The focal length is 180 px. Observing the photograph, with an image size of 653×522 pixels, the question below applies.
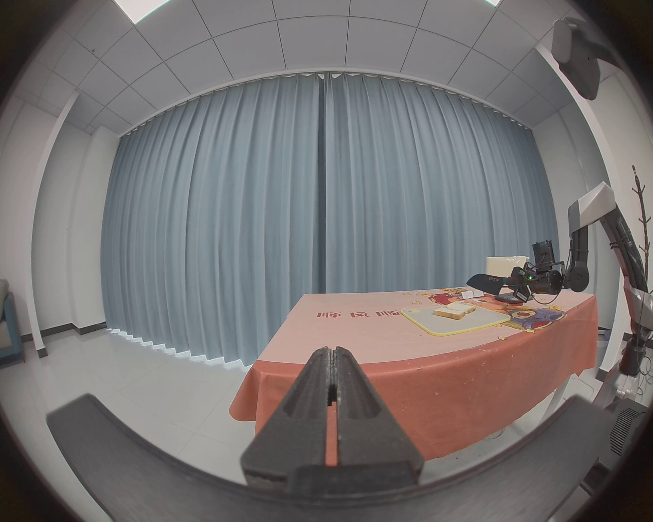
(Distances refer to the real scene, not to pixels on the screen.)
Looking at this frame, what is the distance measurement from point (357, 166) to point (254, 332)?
5.212 ft

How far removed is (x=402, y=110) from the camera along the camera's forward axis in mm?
1275

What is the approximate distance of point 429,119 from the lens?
1.253 meters

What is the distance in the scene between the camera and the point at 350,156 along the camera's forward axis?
126.2 centimetres

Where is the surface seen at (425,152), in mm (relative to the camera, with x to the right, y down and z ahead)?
(886, -960, 1273)

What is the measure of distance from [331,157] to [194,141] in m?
1.391

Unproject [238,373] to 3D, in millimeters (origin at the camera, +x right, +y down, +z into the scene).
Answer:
(-700, 914, 1208)

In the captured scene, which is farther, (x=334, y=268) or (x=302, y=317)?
(x=334, y=268)

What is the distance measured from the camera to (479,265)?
1.281m

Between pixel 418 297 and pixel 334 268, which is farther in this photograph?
pixel 334 268

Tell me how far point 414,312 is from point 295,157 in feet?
4.487

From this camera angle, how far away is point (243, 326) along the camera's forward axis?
4.357 feet

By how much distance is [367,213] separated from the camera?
131.2 centimetres

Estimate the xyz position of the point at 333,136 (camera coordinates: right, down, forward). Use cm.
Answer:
(6.8, -101.7, 125.8)

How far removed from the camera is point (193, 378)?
1.029m

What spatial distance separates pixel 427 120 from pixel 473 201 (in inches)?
34.71

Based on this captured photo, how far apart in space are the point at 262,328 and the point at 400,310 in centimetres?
116.7

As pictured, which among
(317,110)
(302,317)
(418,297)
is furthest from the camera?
(317,110)

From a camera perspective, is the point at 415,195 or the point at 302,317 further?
the point at 415,195

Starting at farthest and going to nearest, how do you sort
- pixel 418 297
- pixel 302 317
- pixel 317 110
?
pixel 317 110 → pixel 418 297 → pixel 302 317

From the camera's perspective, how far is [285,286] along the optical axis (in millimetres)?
1288

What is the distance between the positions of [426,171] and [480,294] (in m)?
1.177

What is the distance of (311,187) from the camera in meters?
1.266
